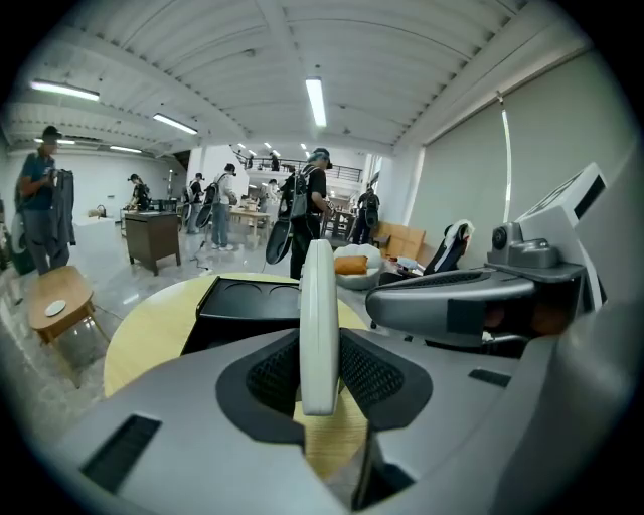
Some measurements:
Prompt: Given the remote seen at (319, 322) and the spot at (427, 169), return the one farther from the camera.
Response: the spot at (427, 169)

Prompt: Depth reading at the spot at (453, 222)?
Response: roughly 159 cm

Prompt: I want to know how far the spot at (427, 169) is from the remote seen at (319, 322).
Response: roughly 331 cm

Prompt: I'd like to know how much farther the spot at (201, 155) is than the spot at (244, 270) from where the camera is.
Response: roughly 105 cm

